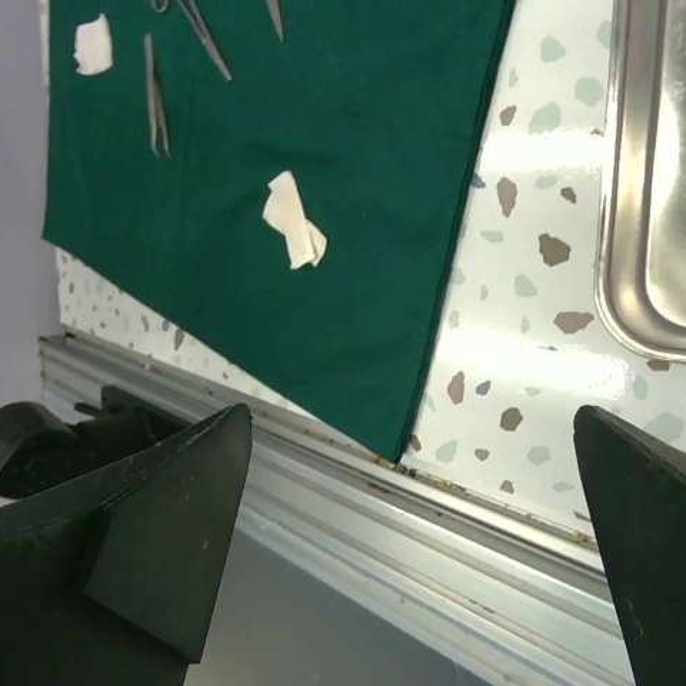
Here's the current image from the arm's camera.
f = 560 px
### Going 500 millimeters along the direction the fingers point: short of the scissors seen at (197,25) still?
no

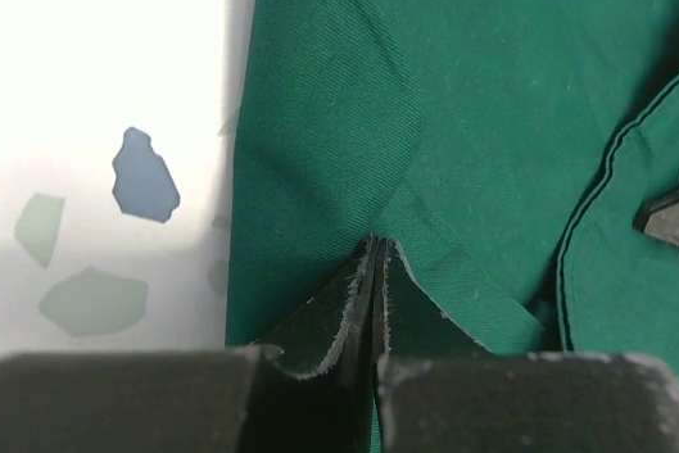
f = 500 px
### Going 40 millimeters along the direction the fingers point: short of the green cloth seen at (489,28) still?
yes

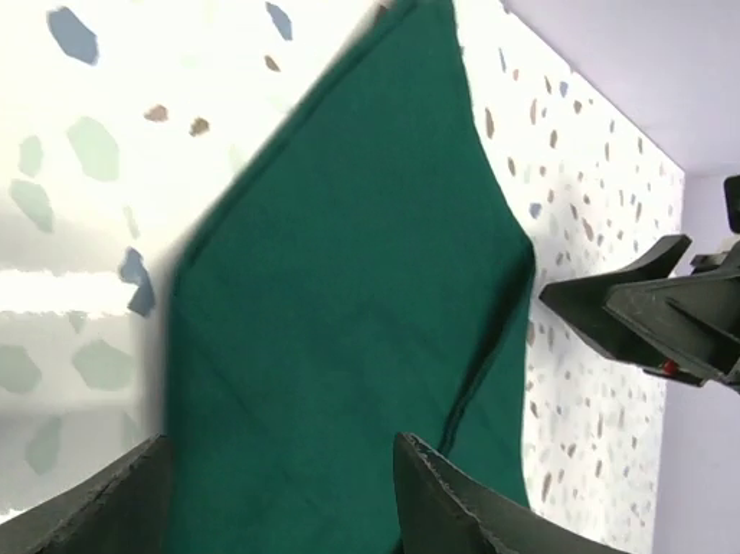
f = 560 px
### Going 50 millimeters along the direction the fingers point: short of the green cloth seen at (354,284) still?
yes

